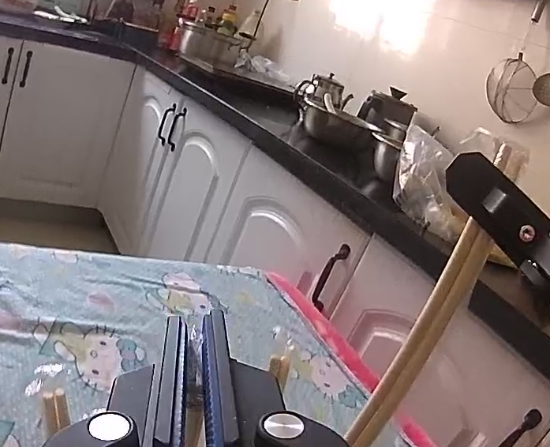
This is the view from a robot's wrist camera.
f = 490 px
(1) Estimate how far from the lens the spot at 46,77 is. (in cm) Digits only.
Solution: 144.9
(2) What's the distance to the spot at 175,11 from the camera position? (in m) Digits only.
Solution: 2.001
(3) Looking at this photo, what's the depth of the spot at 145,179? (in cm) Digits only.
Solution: 145.4
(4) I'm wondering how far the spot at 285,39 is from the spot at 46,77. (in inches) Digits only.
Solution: 37.4
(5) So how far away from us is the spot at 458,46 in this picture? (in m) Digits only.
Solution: 1.232
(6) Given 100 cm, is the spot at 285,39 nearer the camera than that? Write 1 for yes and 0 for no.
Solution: 0
